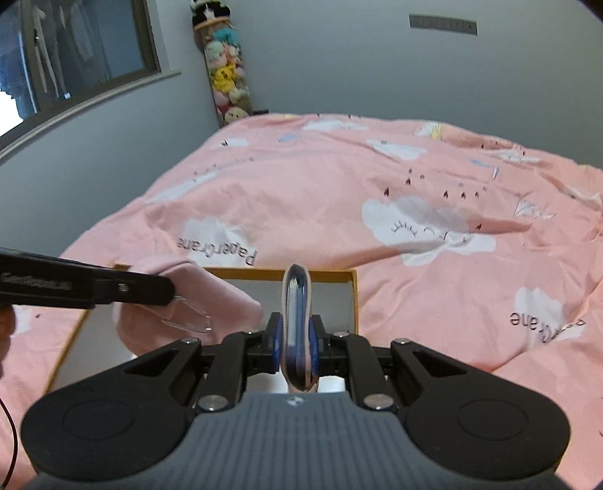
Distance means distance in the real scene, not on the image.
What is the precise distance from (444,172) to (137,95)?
161.8 cm

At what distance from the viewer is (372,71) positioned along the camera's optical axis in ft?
4.782

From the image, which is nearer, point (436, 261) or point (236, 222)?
point (436, 261)

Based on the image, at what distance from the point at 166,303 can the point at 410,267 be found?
1.141 ft

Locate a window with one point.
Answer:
[57,57]

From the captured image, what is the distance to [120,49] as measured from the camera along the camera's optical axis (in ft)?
3.835

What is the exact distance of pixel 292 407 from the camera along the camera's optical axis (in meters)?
0.053

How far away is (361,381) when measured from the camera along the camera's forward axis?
0.209 feet

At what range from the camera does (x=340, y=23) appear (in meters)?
1.315

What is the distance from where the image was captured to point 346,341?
9.9 centimetres

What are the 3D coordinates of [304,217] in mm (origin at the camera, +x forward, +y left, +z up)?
(456, -13, 60)

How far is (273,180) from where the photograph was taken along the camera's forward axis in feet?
1.644

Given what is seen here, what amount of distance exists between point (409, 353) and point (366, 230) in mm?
379

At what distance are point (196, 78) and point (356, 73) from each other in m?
1.097

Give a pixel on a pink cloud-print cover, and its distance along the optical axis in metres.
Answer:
(339,196), 0.471 metres

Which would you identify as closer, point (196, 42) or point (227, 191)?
point (227, 191)

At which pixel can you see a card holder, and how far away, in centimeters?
(298, 320), 13.6 centimeters

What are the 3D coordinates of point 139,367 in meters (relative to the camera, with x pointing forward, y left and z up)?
(0.067, 0.045, -0.032)

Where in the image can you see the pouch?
(211, 298)

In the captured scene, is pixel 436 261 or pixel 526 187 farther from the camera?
pixel 526 187

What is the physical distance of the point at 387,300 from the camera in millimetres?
354
